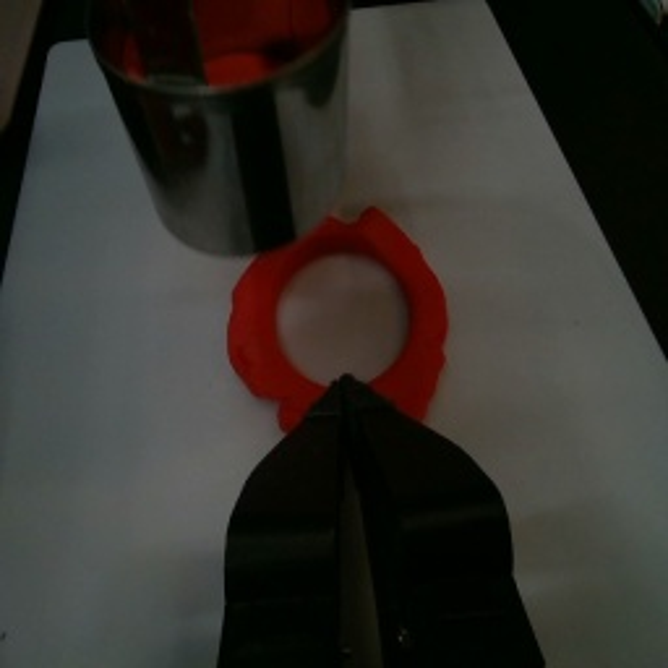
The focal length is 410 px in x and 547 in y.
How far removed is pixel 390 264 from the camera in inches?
6.51

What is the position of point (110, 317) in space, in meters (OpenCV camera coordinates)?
(-0.090, -0.005, 0.163)

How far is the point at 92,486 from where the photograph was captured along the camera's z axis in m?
0.139

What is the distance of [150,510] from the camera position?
13.6 centimetres

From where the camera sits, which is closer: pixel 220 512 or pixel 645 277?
pixel 220 512

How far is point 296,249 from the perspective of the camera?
168 mm

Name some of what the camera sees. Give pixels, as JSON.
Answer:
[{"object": "dough ring", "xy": [257, 327]}]

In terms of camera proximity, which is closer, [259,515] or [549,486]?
[259,515]

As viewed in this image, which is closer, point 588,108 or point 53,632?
point 53,632

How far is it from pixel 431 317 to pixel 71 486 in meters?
0.135

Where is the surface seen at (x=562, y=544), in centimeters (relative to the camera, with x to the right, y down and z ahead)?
(7.6, 5.2, 13.3)

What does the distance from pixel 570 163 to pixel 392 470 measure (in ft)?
0.577

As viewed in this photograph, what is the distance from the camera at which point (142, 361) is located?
156 millimetres

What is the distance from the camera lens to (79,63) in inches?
8.69

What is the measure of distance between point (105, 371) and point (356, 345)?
96mm

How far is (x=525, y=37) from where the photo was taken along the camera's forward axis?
0.777 ft

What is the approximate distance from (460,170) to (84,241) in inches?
6.82

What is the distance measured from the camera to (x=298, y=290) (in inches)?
6.57
